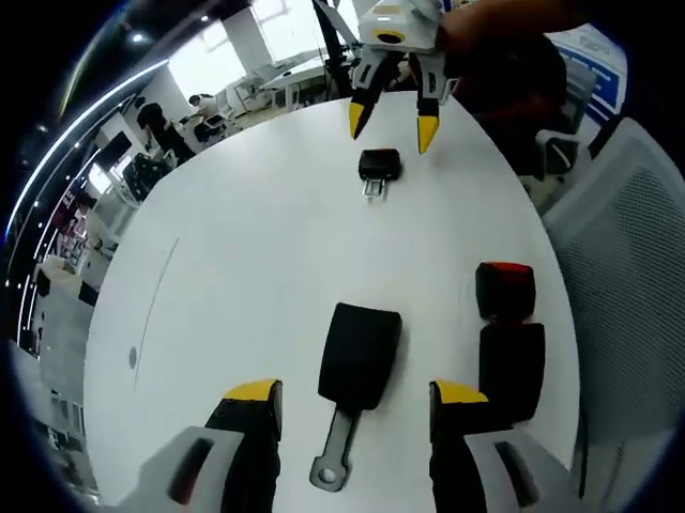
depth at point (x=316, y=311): 0.205 m
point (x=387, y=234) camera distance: 0.230 m
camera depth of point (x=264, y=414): 0.071 m
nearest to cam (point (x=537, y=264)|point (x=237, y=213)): point (x=537, y=264)
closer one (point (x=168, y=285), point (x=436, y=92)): point (x=436, y=92)
